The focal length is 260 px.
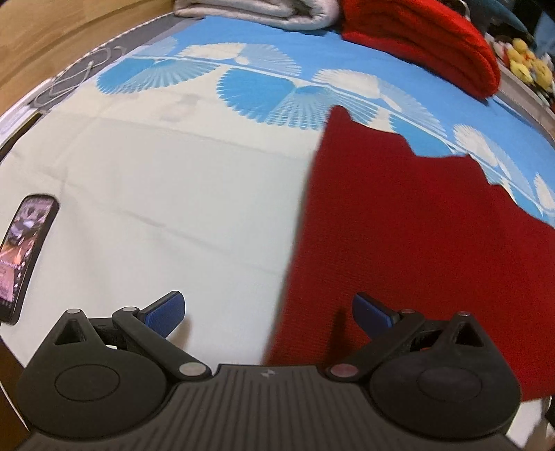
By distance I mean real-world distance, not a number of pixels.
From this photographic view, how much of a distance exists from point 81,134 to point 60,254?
205 millimetres

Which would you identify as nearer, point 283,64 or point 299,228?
point 299,228

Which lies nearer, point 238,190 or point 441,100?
point 238,190

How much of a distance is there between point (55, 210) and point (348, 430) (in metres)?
0.339

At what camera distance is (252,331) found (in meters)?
0.199

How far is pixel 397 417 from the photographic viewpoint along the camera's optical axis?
4.1 centimetres

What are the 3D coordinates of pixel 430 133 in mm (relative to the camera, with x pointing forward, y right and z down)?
(386, 294, -182)

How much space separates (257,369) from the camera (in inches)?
2.46

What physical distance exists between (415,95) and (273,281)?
54.1 centimetres

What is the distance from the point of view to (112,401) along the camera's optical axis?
42 millimetres

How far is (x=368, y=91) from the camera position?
0.426 meters

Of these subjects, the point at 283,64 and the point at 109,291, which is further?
the point at 283,64

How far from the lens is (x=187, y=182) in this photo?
267 mm

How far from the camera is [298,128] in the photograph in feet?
1.082

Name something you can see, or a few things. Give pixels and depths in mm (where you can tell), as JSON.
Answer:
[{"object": "phone", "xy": [24, 256]}, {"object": "grey folded blanket", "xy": [270, 10], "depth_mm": 559}, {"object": "folded bright red sweater", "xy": [423, 44], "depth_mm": 529}, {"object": "dark red knit garment", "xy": [416, 226]}]

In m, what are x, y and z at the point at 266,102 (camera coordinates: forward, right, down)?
(0.358, -0.004, -0.195)

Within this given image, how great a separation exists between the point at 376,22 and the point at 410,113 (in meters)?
0.409

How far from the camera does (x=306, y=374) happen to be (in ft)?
0.199
